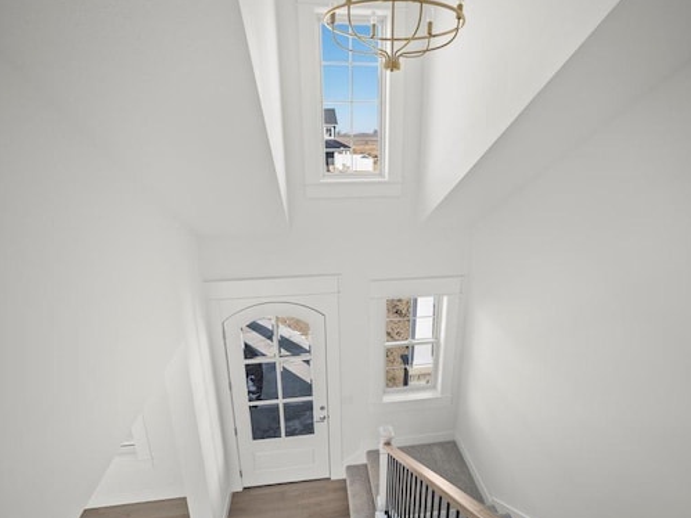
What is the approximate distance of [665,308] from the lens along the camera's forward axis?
5.80 feet

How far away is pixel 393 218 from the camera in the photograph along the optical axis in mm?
3597

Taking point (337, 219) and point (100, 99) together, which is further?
point (337, 219)

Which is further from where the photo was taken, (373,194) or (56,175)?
(373,194)

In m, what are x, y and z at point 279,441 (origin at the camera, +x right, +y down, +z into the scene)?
(-0.67, 1.87, 4.24)

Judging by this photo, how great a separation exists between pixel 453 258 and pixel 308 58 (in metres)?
2.16

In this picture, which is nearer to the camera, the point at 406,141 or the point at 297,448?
the point at 406,141

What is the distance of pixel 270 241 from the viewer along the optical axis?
11.8ft

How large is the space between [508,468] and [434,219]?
213 centimetres

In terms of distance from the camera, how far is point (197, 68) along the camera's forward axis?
1428mm

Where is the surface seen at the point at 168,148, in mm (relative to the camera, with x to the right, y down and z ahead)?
(-807, -504, 1904)

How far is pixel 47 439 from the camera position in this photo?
1513 mm

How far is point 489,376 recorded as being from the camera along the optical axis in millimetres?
3584

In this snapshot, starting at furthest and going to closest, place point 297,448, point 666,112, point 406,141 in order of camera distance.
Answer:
point 297,448, point 406,141, point 666,112

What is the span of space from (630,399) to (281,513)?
3337mm

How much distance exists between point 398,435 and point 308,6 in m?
4.04

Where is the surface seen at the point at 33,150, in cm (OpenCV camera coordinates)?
(-108, -38, 147)

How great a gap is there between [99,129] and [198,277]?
1926 millimetres

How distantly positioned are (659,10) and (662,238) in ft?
3.09

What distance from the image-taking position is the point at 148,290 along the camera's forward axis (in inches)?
94.4

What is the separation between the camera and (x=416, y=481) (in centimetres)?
225

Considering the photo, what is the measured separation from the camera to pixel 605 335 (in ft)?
7.04

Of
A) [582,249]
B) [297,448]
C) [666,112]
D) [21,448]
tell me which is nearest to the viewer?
[21,448]
